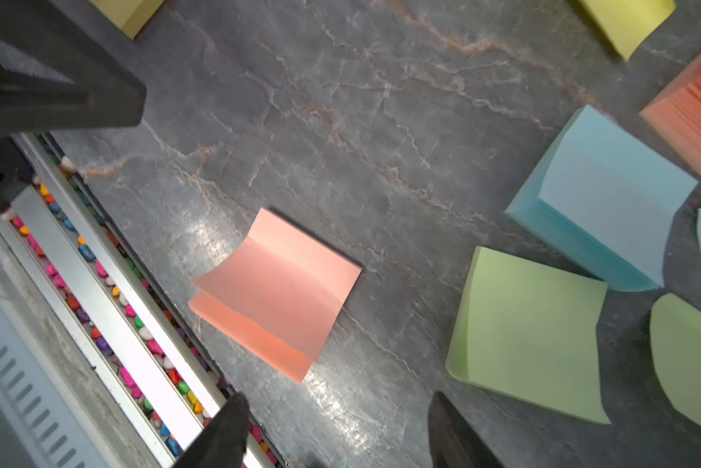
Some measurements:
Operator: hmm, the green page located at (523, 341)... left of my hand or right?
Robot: right
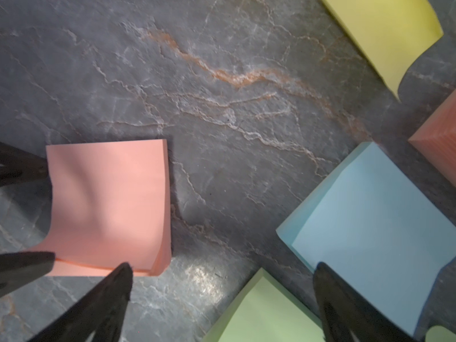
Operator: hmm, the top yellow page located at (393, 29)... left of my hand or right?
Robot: right
